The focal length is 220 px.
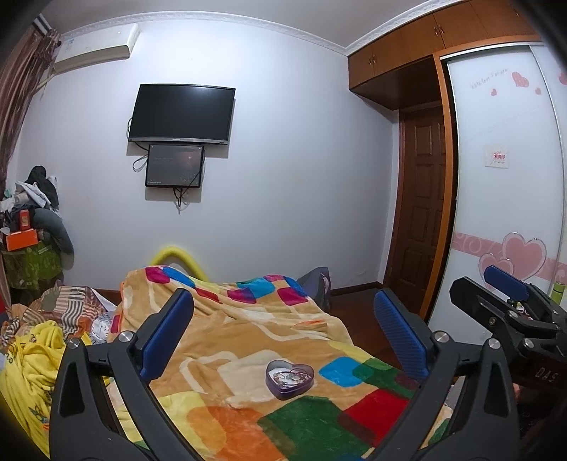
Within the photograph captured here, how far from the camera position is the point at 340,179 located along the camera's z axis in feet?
6.169

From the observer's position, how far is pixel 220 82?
1342 millimetres

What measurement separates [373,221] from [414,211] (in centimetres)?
45.3

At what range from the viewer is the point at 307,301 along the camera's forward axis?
0.905 m

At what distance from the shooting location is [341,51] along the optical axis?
1.639 m

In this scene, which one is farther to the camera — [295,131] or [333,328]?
[295,131]

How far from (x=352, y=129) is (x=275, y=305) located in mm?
1738

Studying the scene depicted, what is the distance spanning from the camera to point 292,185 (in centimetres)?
171.6

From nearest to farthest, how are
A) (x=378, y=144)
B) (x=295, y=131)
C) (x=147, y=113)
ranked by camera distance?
(x=147, y=113), (x=295, y=131), (x=378, y=144)

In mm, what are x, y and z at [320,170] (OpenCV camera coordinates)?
(312, -493, 1790)

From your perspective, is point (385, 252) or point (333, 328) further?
point (385, 252)

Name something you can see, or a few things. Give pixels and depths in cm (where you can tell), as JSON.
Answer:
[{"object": "purple heart-shaped tin", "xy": [290, 378], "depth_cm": 38.1}, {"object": "wardrobe", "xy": [503, 177]}, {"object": "yellow garment", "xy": [32, 358]}, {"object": "colourful blanket", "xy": [248, 340], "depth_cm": 49.6}]

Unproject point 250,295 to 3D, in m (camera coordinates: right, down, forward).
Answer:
(-0.148, 0.294, 0.919)

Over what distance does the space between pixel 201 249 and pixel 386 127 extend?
2.211 metres

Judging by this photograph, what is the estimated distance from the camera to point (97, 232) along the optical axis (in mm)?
1178

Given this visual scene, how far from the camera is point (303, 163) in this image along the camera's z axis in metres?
1.722

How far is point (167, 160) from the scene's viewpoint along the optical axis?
125.1cm

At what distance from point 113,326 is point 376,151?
2415 millimetres
